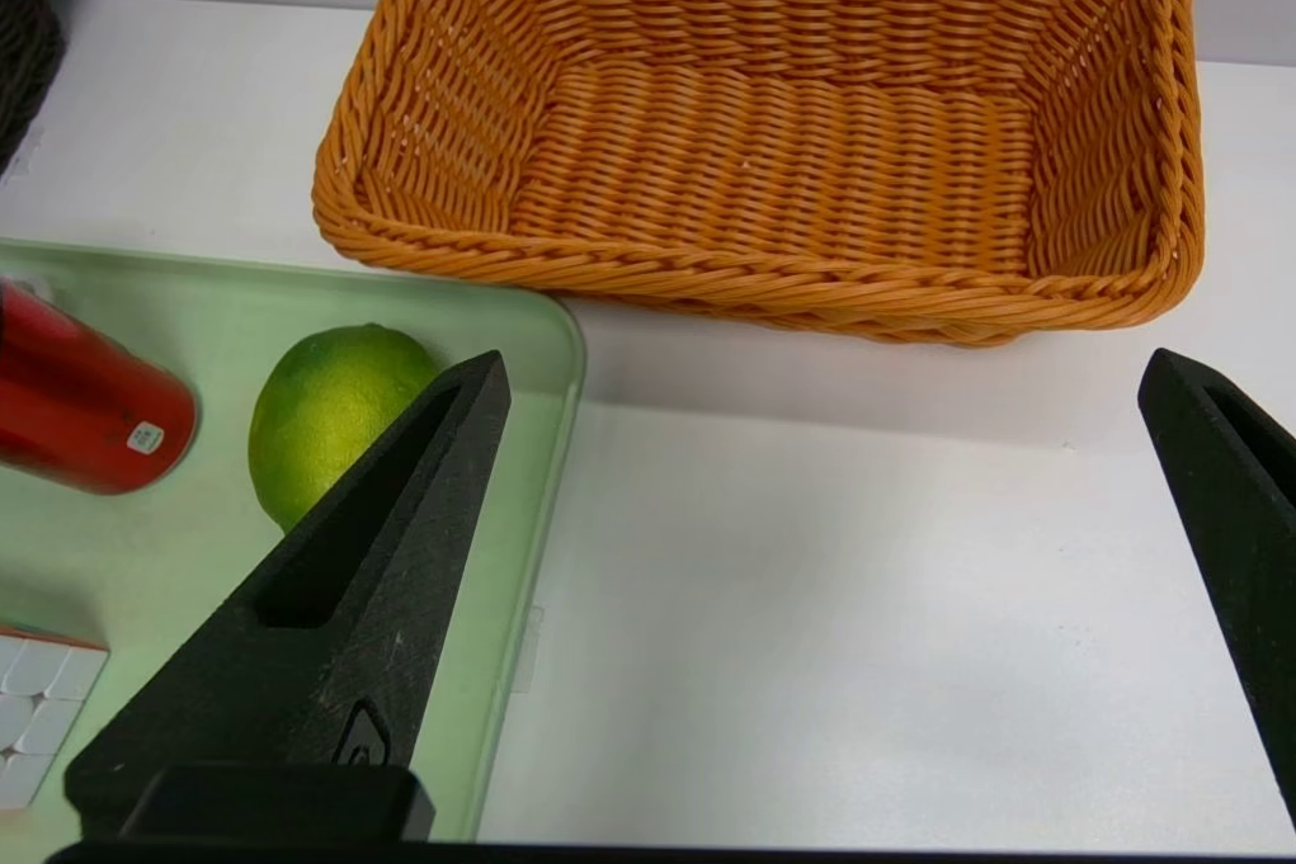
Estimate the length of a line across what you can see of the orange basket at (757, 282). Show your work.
Real size ≈ 29.7 cm
Edge pixels: (319, 148), (1201, 148)
Size in the image = 1201 − 319 = 882 px
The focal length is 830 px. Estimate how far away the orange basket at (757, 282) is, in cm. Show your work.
Distance = focal length × real size / size in the image = 830 × 29.7 / 882 = 27.9 cm
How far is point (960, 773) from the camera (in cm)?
27.8
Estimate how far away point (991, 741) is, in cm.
28.1
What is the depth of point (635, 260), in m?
0.26
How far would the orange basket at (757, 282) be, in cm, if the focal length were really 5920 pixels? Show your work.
Distance = focal length × real size / size in the image = 5920 × 29.7 / 882 = 199.3 cm
